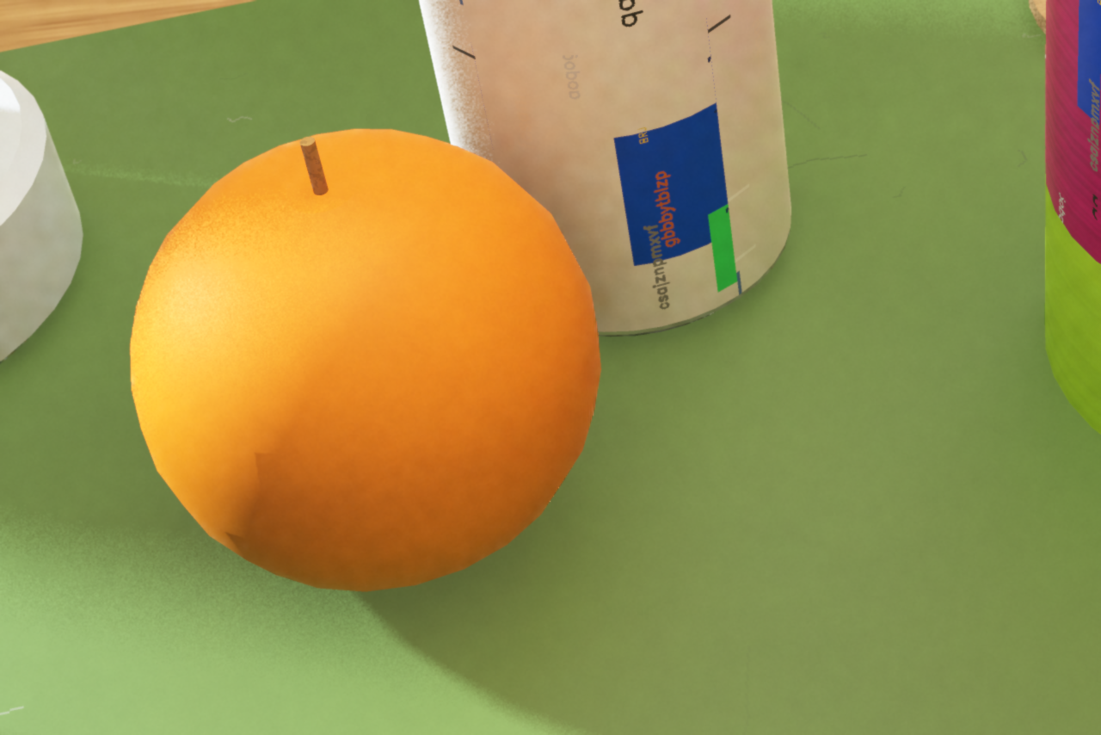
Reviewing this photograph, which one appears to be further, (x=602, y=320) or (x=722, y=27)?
(x=602, y=320)

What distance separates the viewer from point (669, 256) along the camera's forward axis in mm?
419

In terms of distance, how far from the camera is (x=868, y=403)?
0.413 m

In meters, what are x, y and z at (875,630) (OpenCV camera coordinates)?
(0.055, 0.045, 0.373)

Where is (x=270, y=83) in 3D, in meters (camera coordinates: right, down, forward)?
(-0.067, -0.068, 0.523)

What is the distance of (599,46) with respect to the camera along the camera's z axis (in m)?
0.386

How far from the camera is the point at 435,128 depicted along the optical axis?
1.639ft

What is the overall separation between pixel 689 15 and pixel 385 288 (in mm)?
81

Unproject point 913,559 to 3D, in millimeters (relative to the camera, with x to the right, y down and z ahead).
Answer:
(64, 34, 383)

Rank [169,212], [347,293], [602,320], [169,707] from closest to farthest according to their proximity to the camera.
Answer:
[347,293]
[169,707]
[602,320]
[169,212]

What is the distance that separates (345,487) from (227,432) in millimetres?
21

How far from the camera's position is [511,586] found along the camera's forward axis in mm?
392

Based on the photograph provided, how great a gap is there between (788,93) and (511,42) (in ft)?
0.385

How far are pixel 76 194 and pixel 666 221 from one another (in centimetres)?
15.8

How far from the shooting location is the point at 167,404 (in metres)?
0.360

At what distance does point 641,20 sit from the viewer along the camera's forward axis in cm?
38.4

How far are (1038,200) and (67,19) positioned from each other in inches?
10.16

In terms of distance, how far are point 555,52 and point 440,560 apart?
9.2 cm

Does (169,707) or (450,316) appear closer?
(450,316)

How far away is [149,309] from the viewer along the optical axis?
367mm

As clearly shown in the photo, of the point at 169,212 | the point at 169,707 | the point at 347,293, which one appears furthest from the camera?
the point at 169,212

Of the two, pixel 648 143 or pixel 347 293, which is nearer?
pixel 347 293

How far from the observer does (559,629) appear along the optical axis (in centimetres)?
38.3
